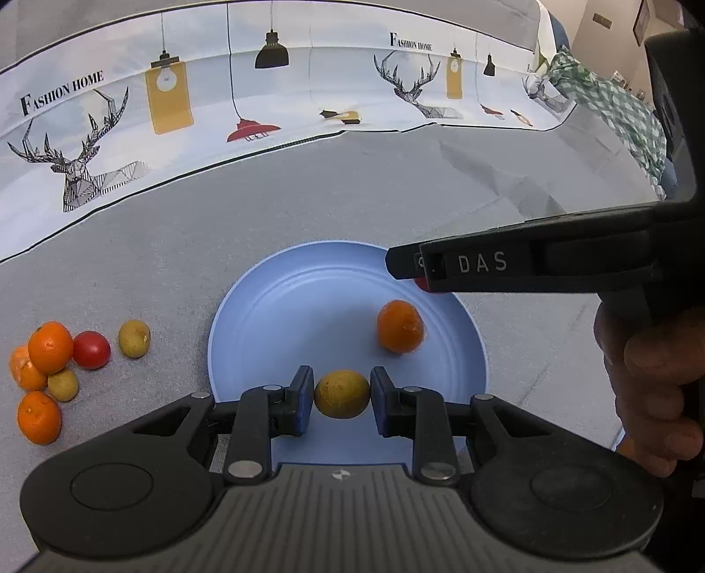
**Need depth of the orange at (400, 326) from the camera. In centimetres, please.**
around 22.9 centimetres

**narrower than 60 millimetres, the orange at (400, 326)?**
yes

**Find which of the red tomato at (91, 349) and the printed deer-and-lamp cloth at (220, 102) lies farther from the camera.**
the printed deer-and-lamp cloth

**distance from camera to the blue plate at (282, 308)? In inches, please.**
around 9.9 inches

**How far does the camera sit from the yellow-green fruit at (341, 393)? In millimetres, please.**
around 136 millimetres

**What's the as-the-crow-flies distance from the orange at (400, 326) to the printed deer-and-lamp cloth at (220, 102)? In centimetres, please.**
around 42.8 centimetres

